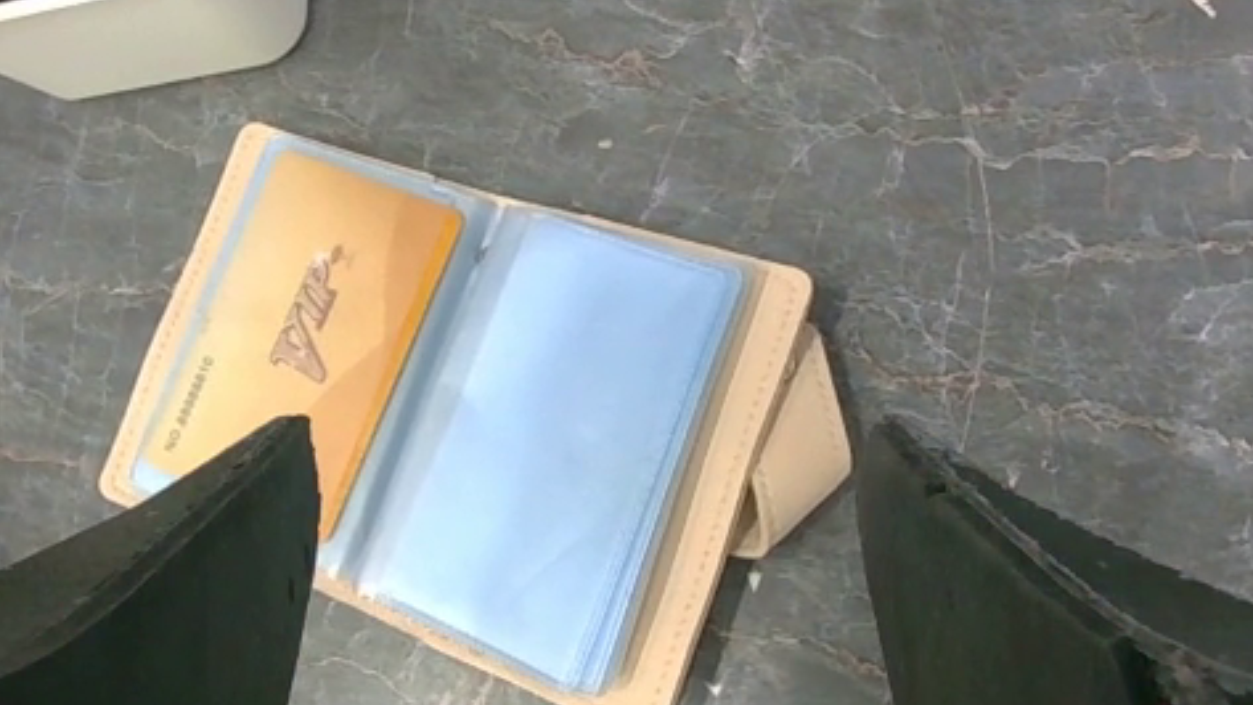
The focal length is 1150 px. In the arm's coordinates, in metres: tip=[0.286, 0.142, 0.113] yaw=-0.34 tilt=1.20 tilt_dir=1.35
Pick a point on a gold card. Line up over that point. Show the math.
Gold card: pixel (343, 250)
Where the gripper would land: (717, 515)
Offset right in the image ≈ -0.091 m
Offset up in the image ≈ 0.068 m
Image right, in the arm's axes = (cos(yaw), sin(yaw)) = (cos(-0.34), sin(-0.34)) = (0.943, -0.333)
Image up, in the arm's axes = (-sin(yaw), cos(yaw)) = (0.333, 0.943)
Move = offset right · image right + offset up · image up = -0.091 · (0.943, -0.333) + 0.068 · (0.333, 0.943) = (-0.063, 0.094) m
Target = tip + move = (0.286, 0.142) + (-0.063, 0.094) = (0.223, 0.236) m
Length of the move = √((-0.063)² + 0.094²) = 0.113 m
Lined up to begin with (within 0.02 m)? 0.113 ≥ 0.02, so no
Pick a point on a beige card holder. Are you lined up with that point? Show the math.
Beige card holder: pixel (772, 457)
Where the gripper would land: (717, 515)
Offset right in the image ≈ 0.012 m
Offset up in the image ≈ 0.012 m
Image right, in the arm's axes = (cos(yaw), sin(yaw)) = (cos(-0.34), sin(-0.34)) = (0.943, -0.333)
Image up, in the arm's axes = (-sin(yaw), cos(yaw)) = (0.333, 0.943)
Move = offset right · image right + offset up · image up = 0.012 · (0.943, -0.333) + 0.012 · (0.333, 0.943) = (0.015, 0.007) m
Target = tip + move = (0.286, 0.142) + (0.015, 0.007) = (0.301, 0.149) m
Length of the move = √(0.015² + 0.007²) = 0.017 m
Lined up (within 0.02 m)? 0.017 < 0.02, so yes
